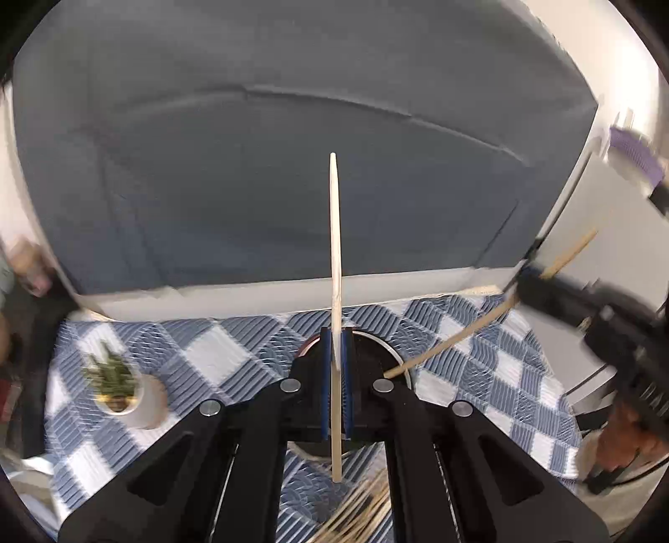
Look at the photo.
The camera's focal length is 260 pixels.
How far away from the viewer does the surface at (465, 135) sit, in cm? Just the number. 31.9
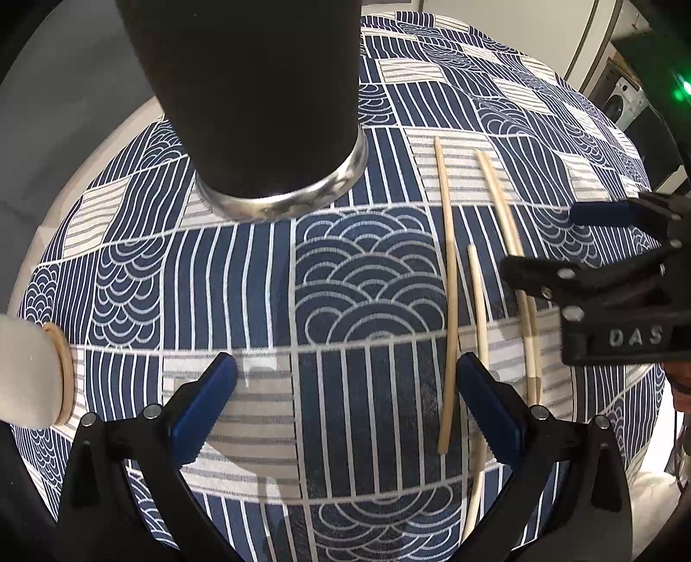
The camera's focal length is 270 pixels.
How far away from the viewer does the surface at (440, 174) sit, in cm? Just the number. 15.2
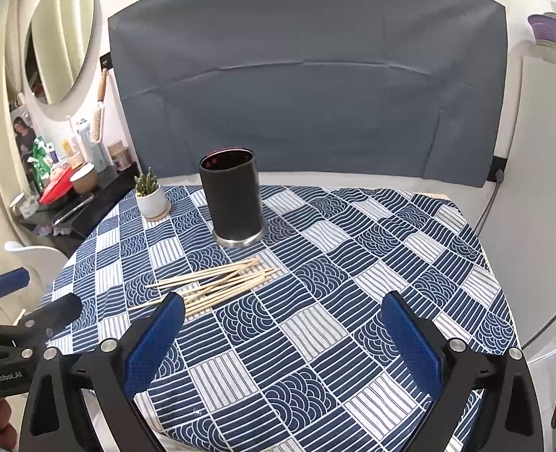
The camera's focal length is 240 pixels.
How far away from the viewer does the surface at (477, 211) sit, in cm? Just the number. 63.3
